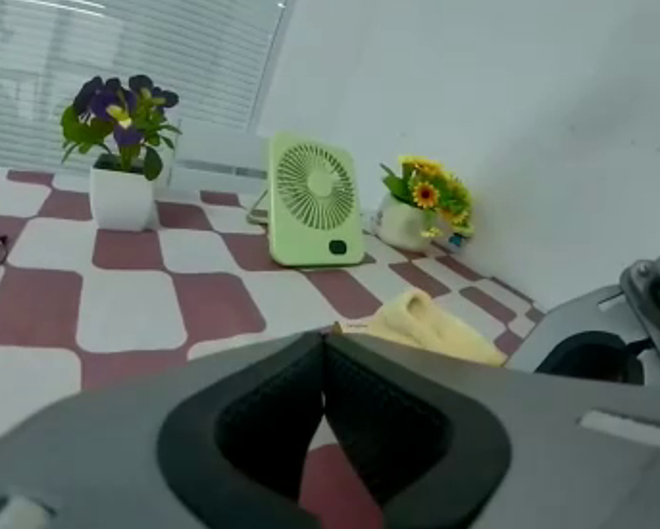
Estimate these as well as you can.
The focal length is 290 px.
(1) Point to the green fan, then give the depth in centimetres. If something is missing from the image, reply "absent".
Solution: 316,202, 34.1 cm
(2) What is the depth value of the purple flower pot? (Unit: centimetres)
If something is missing from the image, reply "absent".
Solution: 23.0
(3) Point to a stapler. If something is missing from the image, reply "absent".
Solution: absent
